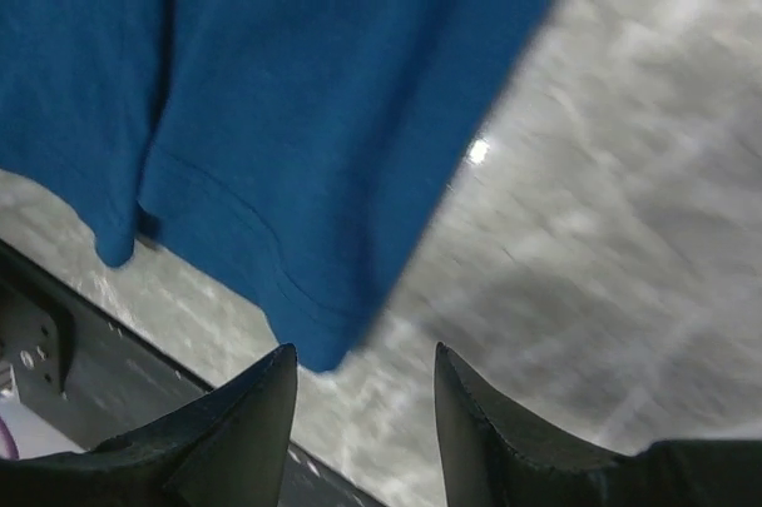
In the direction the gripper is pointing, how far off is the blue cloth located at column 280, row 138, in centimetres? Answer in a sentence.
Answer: Measured along the approach axis, the fingertips are short of the blue cloth located at column 280, row 138 by 6.2 centimetres.
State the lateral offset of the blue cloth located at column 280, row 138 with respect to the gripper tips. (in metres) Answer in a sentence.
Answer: To line the gripper up with the blue cloth located at column 280, row 138, it needs to move 0.028 metres left.
